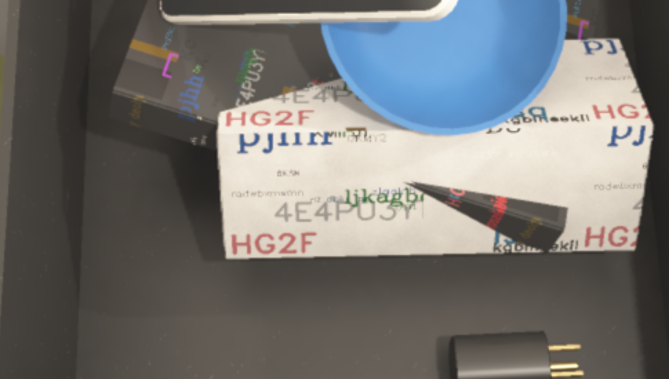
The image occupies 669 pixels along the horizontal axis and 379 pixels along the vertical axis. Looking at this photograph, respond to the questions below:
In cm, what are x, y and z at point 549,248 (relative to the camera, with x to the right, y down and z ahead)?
(10.1, 2.8, 64.8)

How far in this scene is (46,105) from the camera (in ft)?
2.00

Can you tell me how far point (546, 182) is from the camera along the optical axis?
63.0 centimetres

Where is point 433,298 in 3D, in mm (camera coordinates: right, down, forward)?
(50, 54, 691)

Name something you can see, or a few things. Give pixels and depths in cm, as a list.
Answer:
- charger [505, 367]: 64.8 cm
- box [362, 163]: 62.1 cm

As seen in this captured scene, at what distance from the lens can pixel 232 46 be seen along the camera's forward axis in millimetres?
643

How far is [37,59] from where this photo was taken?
593 mm

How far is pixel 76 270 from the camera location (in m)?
0.68

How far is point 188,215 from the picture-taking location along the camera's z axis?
2.310ft

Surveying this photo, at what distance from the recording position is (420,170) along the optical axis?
0.62 m

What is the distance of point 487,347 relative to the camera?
2.136 ft
